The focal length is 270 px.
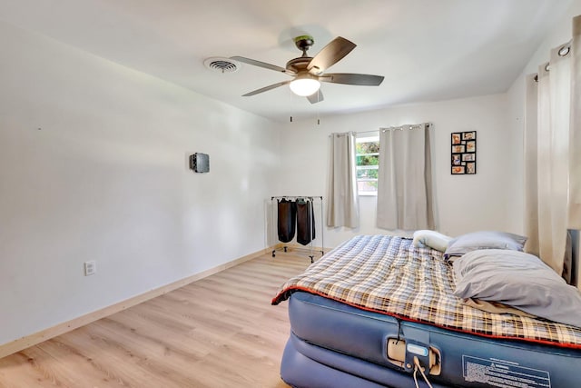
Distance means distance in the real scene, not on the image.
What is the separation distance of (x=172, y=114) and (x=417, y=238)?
9.72 feet

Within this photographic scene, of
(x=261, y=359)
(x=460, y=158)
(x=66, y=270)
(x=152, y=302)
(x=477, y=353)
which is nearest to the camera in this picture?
(x=477, y=353)

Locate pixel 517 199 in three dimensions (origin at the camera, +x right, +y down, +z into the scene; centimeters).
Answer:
(253, 6, 306)

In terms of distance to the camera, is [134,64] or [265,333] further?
[134,64]

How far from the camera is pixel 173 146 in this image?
10.6 feet

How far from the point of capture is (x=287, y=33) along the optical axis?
2.09m

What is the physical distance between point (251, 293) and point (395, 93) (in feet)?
9.84

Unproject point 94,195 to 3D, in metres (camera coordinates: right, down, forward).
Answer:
(-1.77, 0.02, 2.49)

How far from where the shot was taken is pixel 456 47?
2.34 meters

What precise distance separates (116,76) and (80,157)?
863mm

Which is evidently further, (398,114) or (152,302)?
(398,114)

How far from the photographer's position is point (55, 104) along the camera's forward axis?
225cm

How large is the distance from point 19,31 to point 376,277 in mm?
3103

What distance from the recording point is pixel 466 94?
364 cm

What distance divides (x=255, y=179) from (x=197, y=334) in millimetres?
2771

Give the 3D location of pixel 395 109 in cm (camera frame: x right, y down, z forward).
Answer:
(160, -129, 418)

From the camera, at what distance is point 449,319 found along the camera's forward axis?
1234mm

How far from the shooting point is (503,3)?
1765 mm

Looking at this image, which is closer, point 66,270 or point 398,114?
point 66,270

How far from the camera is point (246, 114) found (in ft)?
14.3

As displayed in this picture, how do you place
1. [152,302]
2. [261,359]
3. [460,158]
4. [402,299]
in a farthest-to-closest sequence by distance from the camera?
[460,158]
[152,302]
[261,359]
[402,299]

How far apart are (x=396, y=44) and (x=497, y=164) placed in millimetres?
2456

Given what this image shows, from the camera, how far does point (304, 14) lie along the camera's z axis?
73.5 inches
